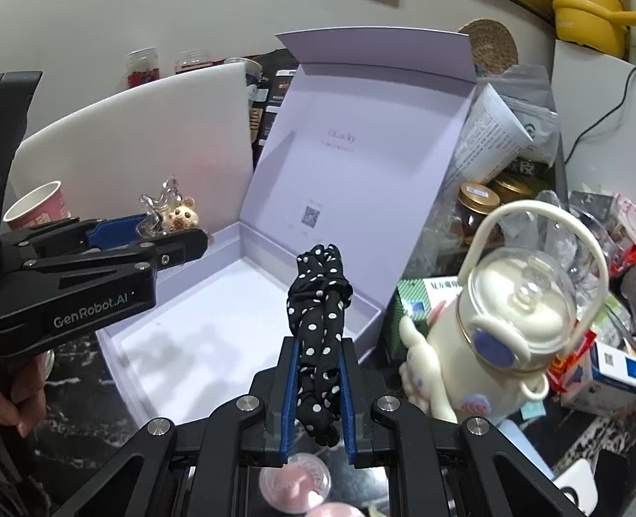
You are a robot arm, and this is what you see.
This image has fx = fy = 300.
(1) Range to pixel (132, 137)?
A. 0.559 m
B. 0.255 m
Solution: B
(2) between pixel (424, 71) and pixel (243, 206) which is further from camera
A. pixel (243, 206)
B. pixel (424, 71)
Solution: A
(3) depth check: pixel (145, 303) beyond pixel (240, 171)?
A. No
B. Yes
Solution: A
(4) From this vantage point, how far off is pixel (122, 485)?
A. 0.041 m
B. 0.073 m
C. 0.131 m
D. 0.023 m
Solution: A
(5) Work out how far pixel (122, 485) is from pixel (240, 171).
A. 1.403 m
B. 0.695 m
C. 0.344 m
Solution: C
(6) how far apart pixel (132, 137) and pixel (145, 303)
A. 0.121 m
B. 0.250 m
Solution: B
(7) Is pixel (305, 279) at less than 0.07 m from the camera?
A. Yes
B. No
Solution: B
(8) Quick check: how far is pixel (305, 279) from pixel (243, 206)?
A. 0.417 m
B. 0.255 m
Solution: B
